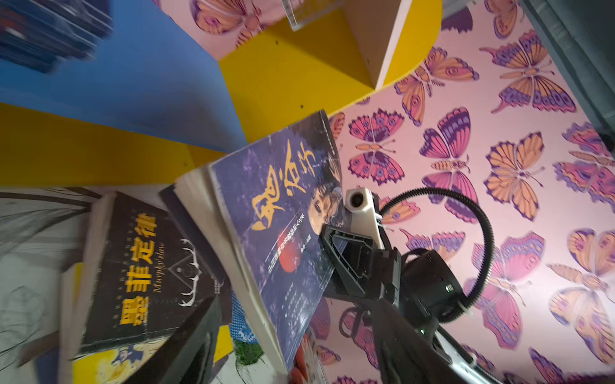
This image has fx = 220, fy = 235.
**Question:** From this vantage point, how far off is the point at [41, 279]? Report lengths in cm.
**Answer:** 20.7 cm.

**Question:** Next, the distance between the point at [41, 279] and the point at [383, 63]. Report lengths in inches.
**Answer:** 17.5 in.

